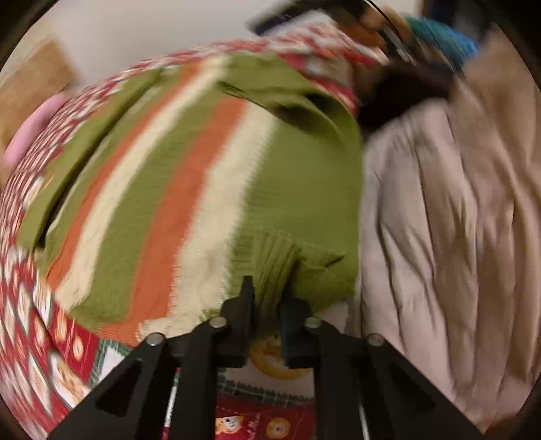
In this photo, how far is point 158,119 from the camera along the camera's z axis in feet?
0.631

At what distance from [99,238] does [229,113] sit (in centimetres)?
17.7

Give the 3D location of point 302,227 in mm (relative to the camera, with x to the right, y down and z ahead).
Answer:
(26, -3, 146)

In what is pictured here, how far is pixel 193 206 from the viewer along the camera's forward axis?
0.150 meters

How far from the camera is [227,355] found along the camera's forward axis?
0.062 m

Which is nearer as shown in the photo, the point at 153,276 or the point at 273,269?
the point at 273,269

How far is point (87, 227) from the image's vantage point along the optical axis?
0.461 feet

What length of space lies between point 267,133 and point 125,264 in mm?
167

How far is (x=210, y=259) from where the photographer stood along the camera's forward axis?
13.4 cm

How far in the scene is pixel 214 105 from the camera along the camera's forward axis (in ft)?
0.653

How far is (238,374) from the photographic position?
0.112 metres

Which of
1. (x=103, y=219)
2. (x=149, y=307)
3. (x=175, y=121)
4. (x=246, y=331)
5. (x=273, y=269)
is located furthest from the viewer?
(x=175, y=121)

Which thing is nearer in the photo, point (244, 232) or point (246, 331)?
point (246, 331)

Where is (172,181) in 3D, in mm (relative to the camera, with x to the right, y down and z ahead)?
(-77, -42, 159)

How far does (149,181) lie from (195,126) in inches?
2.91

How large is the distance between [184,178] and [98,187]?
0.103 m

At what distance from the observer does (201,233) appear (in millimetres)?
141
